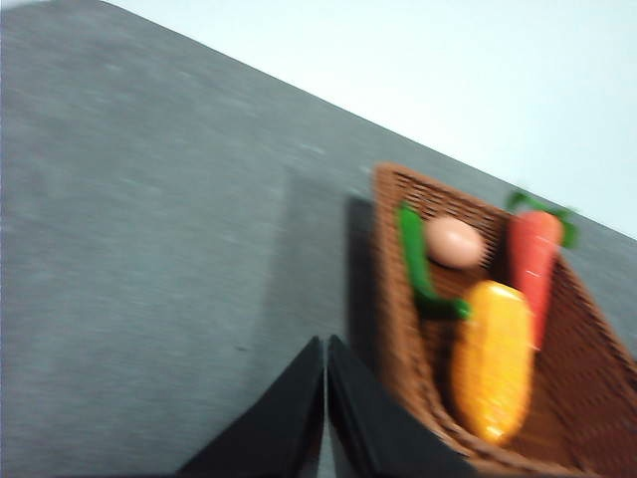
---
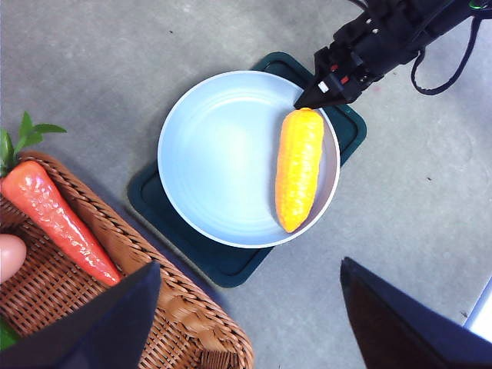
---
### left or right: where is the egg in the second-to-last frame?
right

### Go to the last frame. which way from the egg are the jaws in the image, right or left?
right

